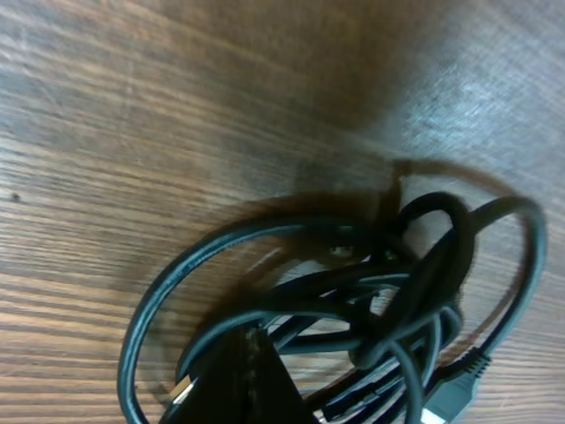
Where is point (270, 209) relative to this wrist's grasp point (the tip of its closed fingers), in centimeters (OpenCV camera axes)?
(0.5, -3.5, 1.6)

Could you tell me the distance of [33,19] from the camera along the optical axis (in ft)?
0.219

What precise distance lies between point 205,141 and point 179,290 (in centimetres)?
5.1

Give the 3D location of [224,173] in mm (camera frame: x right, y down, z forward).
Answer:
(-15, -10, 99)

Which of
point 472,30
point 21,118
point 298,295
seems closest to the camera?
point 21,118

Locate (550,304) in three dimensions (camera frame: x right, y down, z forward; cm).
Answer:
(13.6, 4.7, 20.5)

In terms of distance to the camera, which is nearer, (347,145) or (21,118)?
(21,118)

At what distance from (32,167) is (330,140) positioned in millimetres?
73

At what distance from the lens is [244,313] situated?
121 mm

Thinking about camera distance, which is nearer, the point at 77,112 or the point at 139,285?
the point at 77,112

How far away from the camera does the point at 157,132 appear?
87 millimetres

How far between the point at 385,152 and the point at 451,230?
29mm

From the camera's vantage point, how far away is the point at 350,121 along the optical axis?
102 millimetres

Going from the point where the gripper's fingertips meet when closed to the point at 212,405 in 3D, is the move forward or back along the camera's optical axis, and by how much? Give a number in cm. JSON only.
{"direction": "back", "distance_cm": 3.7}

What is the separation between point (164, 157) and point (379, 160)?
61 mm

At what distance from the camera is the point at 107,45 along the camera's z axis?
0.241ft

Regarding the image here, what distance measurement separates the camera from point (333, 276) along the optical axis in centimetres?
12.1

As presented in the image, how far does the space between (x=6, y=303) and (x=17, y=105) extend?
5.9cm

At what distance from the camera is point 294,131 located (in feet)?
0.323

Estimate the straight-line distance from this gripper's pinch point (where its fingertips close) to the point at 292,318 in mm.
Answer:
34

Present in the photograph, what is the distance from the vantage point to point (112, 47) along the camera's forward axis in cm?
7.4

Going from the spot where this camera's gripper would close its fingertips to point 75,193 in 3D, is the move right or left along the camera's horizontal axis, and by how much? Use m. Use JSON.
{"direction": "left", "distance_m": 0.041}

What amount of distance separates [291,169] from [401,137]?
0.033m

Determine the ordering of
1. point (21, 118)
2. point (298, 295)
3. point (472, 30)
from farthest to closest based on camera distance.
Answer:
point (298, 295)
point (472, 30)
point (21, 118)

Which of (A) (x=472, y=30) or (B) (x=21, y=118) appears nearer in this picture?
(B) (x=21, y=118)

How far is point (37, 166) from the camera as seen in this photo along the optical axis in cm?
8.2

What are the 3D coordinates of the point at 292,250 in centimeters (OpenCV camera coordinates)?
(0.3, 1.2, 12.3)
